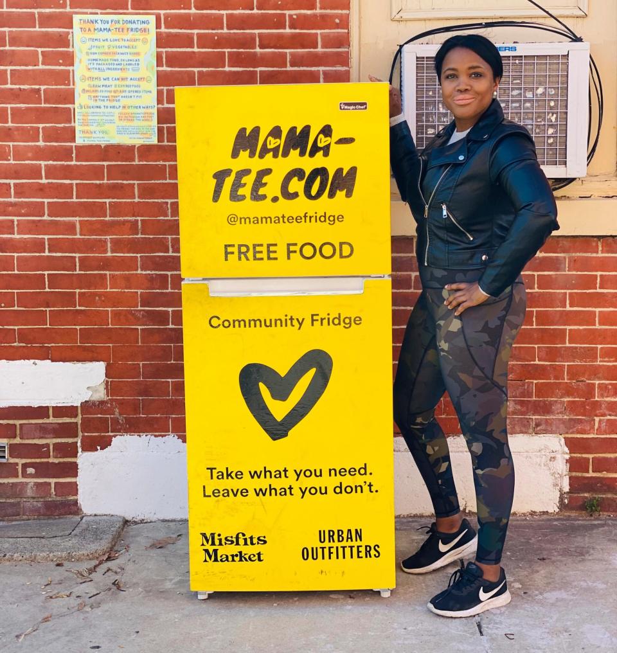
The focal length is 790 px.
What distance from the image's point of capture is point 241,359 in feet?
10.3

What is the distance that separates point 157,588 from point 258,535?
0.56m

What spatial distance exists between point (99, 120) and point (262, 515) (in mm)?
2151

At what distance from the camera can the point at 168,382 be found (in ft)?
13.5

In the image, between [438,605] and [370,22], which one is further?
[370,22]

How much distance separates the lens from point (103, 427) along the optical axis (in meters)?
4.12

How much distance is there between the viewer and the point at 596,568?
352 centimetres

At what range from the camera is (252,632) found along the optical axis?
3.01 m

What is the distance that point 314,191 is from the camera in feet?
9.95

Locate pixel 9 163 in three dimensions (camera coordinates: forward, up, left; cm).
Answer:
(400, 83, 152)

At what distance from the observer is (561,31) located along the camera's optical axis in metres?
3.97

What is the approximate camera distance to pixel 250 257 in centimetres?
306

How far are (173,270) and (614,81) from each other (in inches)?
96.4

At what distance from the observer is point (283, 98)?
302 centimetres

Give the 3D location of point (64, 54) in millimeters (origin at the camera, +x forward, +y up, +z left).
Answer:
(3955, 1370, 1228)

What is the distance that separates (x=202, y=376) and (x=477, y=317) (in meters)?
1.11

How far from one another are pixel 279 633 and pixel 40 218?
238 cm

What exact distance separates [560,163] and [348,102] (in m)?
1.44

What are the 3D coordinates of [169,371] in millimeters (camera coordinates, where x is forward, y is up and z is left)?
(4109, -234, 724)

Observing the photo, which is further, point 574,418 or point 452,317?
point 574,418

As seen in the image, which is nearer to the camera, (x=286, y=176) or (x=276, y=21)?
(x=286, y=176)
